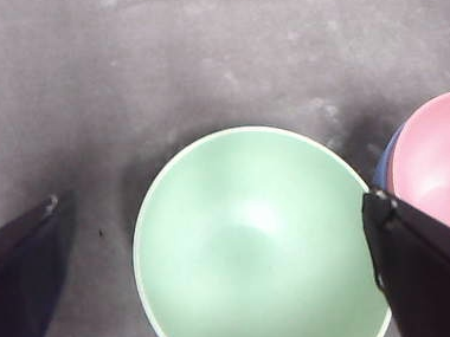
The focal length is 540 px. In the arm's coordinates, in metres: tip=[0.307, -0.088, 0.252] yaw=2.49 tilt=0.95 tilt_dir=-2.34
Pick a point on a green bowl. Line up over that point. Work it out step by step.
Green bowl: at (252, 264)
Spot straight below the gripper: (169, 333)
Error right in the image ≈ 0.058 m
Error up in the image ≈ 0.056 m
Image right, in the arm's axes = (cos(yaw), sin(yaw)) = (cos(2.49), sin(2.49)) = (-0.795, 0.606)
Image up, in the arm's axes = (-sin(yaw), cos(yaw)) = (-0.606, -0.795)
Move = error right × image right + error up × image up = 0.058 × (-0.795, 0.606) + 0.056 × (-0.606, -0.795) = (-0.080, -0.009) m
Goal = tip + move = (0.307, -0.088) + (-0.080, -0.009) = (0.227, -0.097) m
Length of the move = √((-0.080)² + (-0.009)²) = 0.081 m
Lined up already (within 0.02 m)? 0.081 ≥ 0.02, so no
